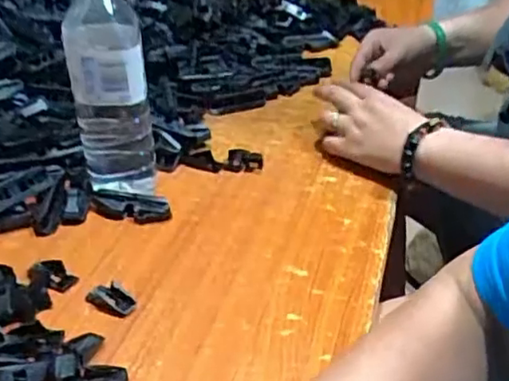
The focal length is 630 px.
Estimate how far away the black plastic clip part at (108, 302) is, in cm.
49.4
